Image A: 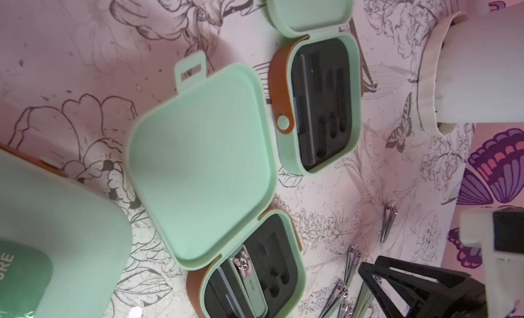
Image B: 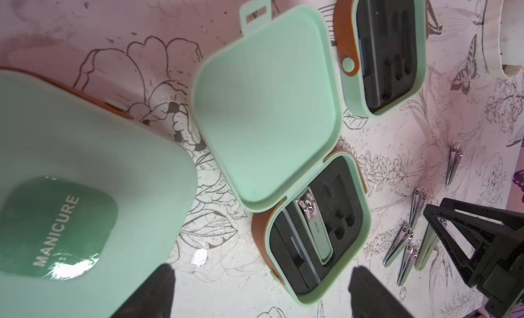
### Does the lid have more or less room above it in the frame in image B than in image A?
less

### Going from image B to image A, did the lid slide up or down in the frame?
down

